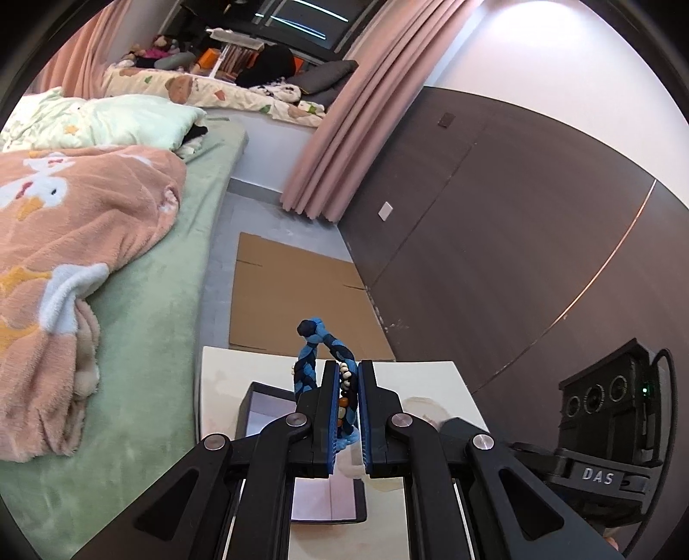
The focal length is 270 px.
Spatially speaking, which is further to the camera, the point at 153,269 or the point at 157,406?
the point at 153,269

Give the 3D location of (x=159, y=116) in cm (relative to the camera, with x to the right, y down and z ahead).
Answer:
(-49.3, -48.3, 43.5)

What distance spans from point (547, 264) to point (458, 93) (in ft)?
3.410

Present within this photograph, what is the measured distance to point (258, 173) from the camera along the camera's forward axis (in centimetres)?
143.8

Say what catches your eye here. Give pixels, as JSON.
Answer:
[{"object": "blanket", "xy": [78, 241]}]

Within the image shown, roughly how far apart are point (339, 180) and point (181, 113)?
113.2cm

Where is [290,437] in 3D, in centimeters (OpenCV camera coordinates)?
(-1.7, 4.1, 7.0)

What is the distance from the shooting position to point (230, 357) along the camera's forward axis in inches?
10.66

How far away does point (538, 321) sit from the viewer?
62.3 cm

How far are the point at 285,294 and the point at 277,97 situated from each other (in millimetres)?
1196

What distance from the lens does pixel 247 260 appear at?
1093mm

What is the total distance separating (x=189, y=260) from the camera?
34.8 centimetres

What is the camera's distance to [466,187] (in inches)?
36.31

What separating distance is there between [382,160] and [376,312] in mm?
943

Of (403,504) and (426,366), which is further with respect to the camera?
(426,366)

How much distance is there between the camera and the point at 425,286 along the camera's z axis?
1.043m

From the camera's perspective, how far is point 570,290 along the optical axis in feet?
1.791

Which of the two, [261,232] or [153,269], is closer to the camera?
[153,269]
